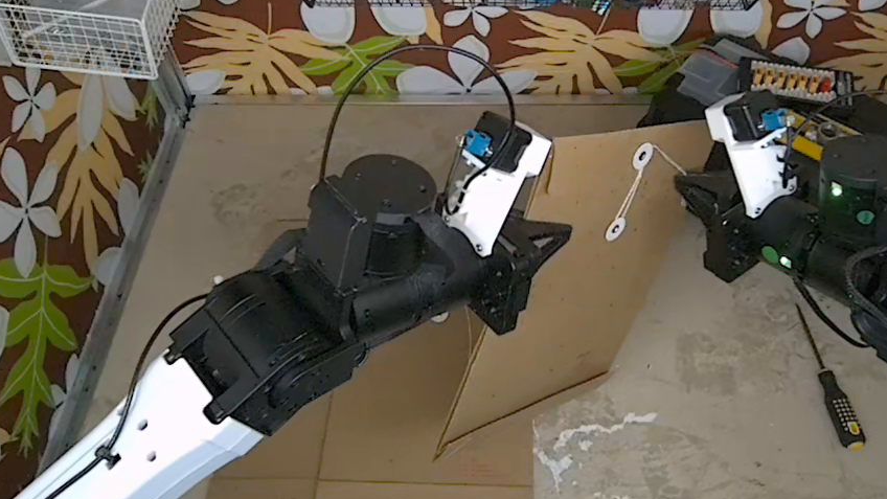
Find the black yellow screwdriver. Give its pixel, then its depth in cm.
(845, 416), 88.2 cm
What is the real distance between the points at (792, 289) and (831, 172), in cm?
56.2
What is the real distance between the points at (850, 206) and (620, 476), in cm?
49.1
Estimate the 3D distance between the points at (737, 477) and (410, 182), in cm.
61.8
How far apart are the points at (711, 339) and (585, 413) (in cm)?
19.2
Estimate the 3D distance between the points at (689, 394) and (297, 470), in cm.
46.5
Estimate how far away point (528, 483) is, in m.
0.860
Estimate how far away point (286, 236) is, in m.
0.479
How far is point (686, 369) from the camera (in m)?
0.948
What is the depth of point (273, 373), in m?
0.421
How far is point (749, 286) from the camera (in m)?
1.019
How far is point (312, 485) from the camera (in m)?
0.841
